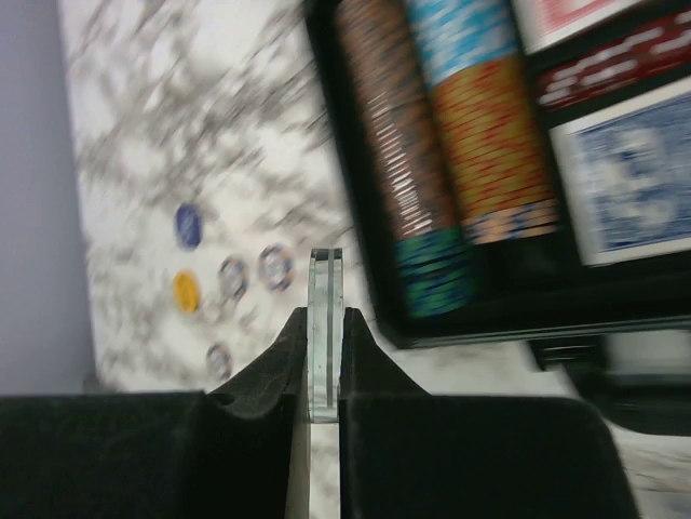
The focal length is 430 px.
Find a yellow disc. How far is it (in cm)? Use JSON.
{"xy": [186, 287], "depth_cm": 47.2}
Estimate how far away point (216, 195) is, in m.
0.410
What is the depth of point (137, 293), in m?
0.554
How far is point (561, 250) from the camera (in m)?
0.198
